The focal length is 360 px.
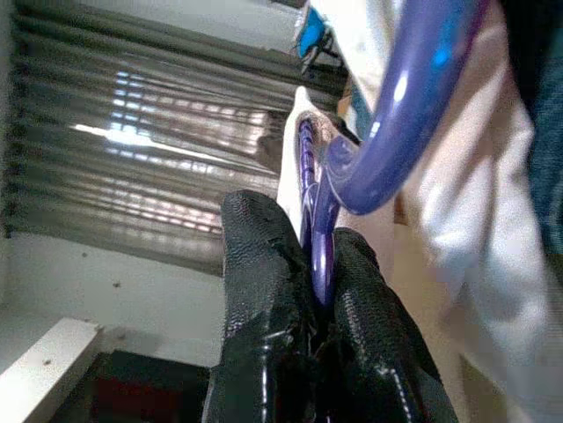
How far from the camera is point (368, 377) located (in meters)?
0.055

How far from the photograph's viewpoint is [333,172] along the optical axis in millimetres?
60

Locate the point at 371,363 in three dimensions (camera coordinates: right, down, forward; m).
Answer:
(0.014, 0.024, 0.055)

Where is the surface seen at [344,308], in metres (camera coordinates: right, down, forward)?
(0.012, 0.018, 0.063)

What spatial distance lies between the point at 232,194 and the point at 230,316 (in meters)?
0.036

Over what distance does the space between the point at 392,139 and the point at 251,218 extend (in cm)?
3.5

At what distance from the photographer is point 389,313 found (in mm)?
61

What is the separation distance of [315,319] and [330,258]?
1.3cm

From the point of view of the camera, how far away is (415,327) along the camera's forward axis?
2.55 inches

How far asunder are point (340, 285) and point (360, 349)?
1.3 cm

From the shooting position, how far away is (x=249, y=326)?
0.057 metres

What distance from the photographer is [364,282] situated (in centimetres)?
6.6

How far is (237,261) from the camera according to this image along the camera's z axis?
0.226ft

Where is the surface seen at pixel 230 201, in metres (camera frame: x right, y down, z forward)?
(-0.012, -0.002, 0.086)

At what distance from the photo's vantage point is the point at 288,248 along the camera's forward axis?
0.225ft

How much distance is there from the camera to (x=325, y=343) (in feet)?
0.205
